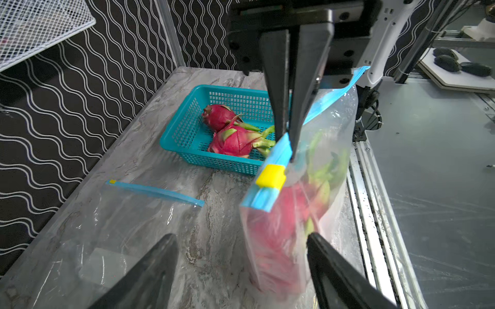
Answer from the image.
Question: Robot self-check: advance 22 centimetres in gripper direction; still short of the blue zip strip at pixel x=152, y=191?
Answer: yep

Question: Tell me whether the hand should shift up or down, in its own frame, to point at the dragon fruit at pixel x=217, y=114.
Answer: down

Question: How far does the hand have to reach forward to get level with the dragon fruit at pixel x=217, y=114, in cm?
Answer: 43.4 centimetres

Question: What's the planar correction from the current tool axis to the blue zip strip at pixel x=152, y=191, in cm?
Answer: left by 24.1 centimetres, then down by 21.6 centimetres

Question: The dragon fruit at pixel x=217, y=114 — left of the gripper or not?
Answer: yep

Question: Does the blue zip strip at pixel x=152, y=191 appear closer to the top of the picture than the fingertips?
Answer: yep

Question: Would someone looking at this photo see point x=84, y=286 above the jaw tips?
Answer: nope

